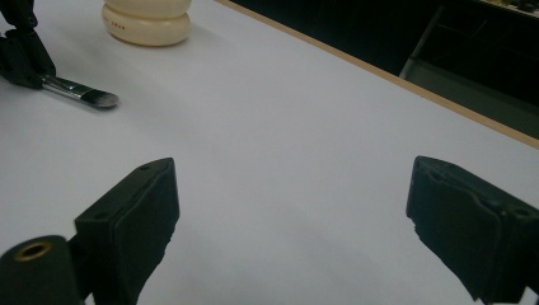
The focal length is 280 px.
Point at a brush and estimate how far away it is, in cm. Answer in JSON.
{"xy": [98, 98], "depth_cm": 22.4}
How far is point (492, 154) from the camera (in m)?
0.311
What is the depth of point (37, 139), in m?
0.190
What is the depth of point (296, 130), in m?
0.265
